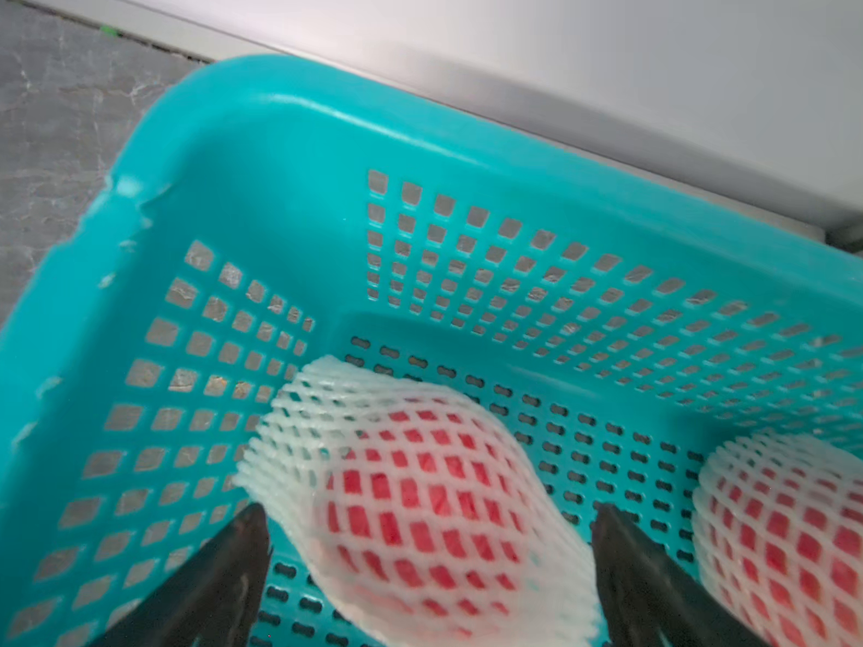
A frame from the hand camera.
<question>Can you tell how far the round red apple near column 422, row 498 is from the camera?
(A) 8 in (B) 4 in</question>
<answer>(B) 4 in</answer>
